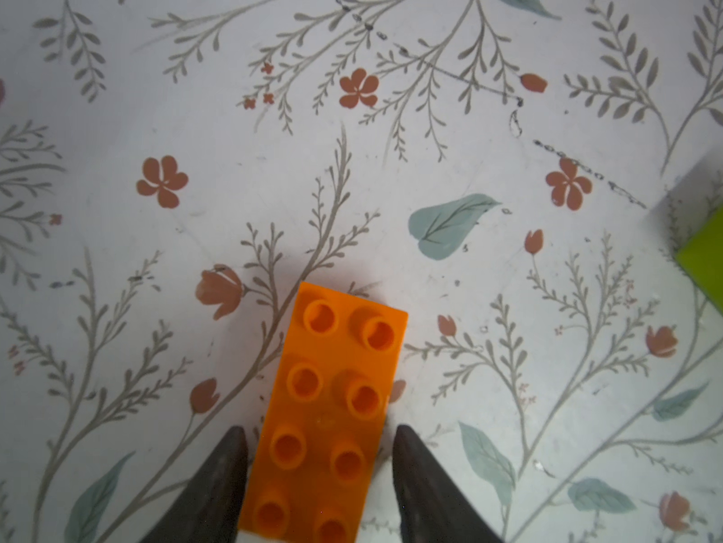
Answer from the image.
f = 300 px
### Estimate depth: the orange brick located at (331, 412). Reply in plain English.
It's about 0.080 m away.

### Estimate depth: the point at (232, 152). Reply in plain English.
It's about 0.098 m away.

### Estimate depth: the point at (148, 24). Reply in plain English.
It's about 0.096 m away.

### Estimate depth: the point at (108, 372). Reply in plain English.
It's about 0.088 m away.

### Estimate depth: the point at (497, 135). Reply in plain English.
It's about 0.111 m away.

